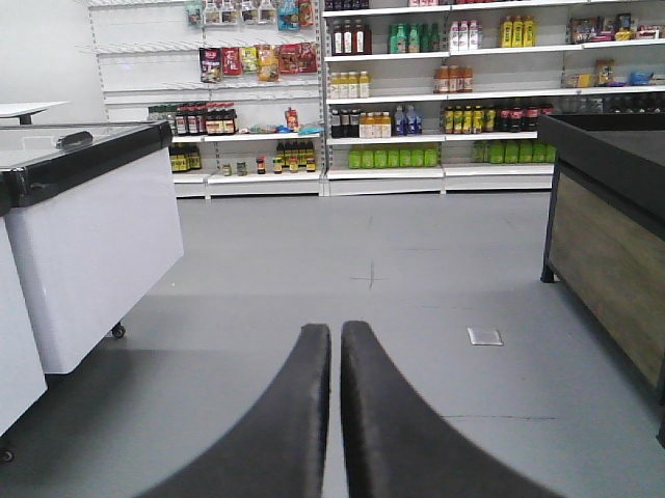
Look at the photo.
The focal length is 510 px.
Guess how far the store shelves at (436, 103) is from the lens. Answer in a sentence.
=> The store shelves at (436, 103) is at a depth of 3.95 meters.
Guess how far the point at (578, 214) is from the lens. Answer in a sentence.
=> The point at (578, 214) is at a depth of 1.91 meters.
Guess how far the point at (203, 183) is from the lens. Answer in a sentence.
=> The point at (203, 183) is at a depth of 3.95 meters.
Guess how far the point at (333, 149) is from the lens. Answer in a sentence.
=> The point at (333, 149) is at a depth of 4.07 meters.
Guess how far the point at (286, 332) is from the lens. Answer in a sentence.
=> The point at (286, 332) is at a depth of 2.02 meters.
Guess how far the point at (314, 371) is from the lens. Answer in a sentence.
=> The point at (314, 371) is at a depth of 0.09 meters.
The point at (591, 431) — depth? Answer in a sentence.
=> The point at (591, 431) has a depth from the camera of 1.44 meters.
